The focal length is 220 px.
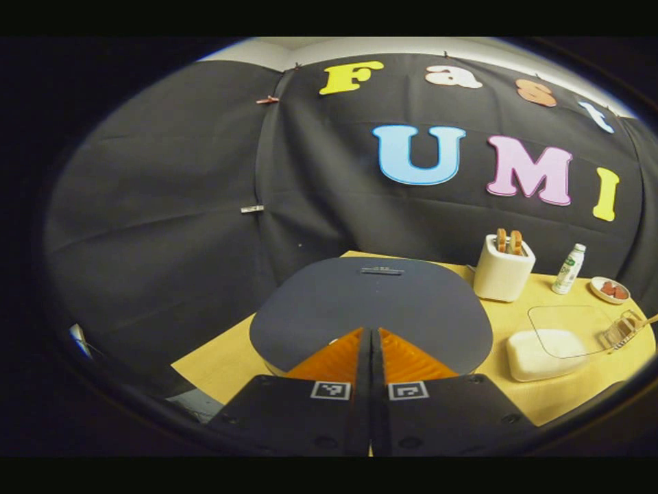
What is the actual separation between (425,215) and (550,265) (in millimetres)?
609

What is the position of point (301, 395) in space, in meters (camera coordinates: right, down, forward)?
(-0.013, 0.061, 0.062)

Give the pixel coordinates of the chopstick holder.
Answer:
[621,331]

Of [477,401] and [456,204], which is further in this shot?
[456,204]

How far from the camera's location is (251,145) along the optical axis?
904 millimetres

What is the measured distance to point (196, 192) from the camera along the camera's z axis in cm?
75.0

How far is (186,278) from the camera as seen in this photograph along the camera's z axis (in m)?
0.773

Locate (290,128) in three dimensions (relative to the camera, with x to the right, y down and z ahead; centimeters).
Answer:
(-20.5, -60.8, 85.8)

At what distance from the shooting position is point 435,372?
0.248ft

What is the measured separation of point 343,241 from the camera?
0.940 m

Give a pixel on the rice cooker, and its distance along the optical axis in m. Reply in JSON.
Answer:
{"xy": [371, 309], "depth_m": 0.181}

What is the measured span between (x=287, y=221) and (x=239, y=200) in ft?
0.866

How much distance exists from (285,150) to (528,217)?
1078 mm

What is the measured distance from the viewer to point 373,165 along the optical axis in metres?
0.765

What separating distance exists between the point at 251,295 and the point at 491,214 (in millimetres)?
1171

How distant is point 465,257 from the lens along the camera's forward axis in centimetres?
71.6

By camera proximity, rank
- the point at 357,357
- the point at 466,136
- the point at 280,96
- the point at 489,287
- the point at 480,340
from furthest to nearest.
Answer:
the point at 280,96
the point at 466,136
the point at 489,287
the point at 480,340
the point at 357,357

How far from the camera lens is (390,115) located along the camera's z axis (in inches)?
26.18

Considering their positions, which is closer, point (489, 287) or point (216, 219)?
point (489, 287)

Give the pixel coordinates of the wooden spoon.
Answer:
[653, 319]
